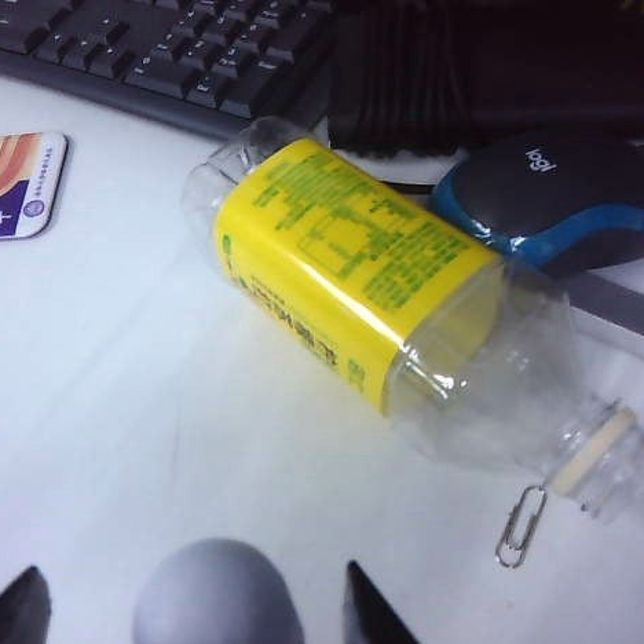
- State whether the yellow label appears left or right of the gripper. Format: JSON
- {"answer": "right"}
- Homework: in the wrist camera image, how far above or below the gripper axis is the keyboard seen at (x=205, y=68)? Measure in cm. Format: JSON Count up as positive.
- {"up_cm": 3.1}
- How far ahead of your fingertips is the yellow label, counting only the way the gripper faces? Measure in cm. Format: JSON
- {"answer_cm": 11.6}
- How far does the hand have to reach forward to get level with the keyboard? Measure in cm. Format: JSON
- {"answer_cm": 25.8}
